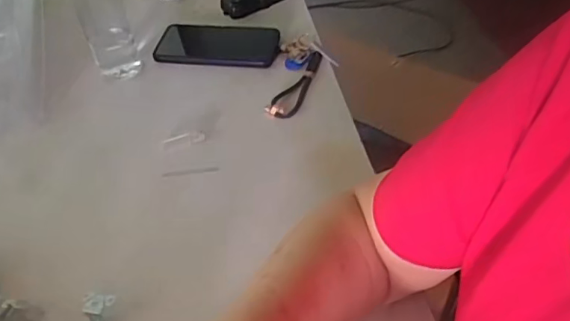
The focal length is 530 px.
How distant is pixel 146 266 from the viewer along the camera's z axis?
1.918 ft

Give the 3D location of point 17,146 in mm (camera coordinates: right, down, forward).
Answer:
(-323, -17, 644)

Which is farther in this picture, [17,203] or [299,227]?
[17,203]

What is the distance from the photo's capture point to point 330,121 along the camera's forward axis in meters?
0.645

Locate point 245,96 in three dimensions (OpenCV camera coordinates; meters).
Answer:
(-0.054, -0.087, 0.723)

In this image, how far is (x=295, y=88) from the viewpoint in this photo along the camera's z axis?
68.1 cm

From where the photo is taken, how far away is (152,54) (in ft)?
2.442

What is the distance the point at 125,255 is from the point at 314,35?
15.38 inches

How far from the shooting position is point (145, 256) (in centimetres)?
58.6

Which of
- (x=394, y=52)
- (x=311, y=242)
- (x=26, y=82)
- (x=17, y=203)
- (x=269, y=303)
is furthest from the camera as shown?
(x=394, y=52)

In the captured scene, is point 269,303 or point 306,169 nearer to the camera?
point 269,303

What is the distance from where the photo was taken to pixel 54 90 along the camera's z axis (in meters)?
0.693

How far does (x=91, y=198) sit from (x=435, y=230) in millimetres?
390

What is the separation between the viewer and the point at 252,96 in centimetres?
71.8

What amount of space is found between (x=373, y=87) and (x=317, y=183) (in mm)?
1291

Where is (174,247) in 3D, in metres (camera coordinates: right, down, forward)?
(-0.124, 0.097, 0.595)

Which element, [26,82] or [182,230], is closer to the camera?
[182,230]

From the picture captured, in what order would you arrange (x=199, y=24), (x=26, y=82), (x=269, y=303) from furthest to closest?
1. (x=199, y=24)
2. (x=26, y=82)
3. (x=269, y=303)

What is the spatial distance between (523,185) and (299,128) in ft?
1.197

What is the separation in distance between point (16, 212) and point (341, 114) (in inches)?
15.26

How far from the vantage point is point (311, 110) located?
25.83 inches

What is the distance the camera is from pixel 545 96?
26.4 cm
